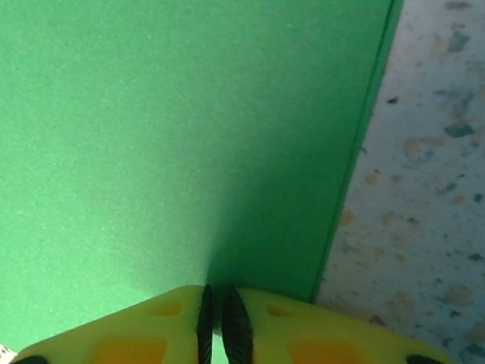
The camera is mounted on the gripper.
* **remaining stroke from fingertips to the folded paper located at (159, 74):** 0.3 inches.
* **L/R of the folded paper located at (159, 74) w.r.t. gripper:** Left.
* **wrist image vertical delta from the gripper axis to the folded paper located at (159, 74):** Up by 1.8 inches.
